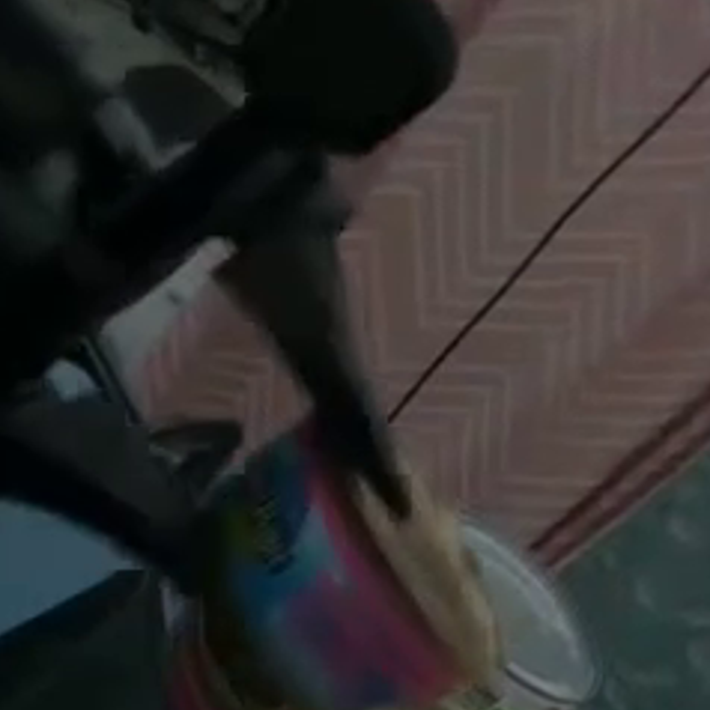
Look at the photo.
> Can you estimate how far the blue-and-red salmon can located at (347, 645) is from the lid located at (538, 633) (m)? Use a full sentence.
The distance from the lid located at (538, 633) to the blue-and-red salmon can located at (347, 645) is 0.130 m.
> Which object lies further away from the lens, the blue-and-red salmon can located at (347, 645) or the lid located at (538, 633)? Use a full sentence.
When the blue-and-red salmon can located at (347, 645) and the lid located at (538, 633) are compared by camera distance, the farther is the lid.
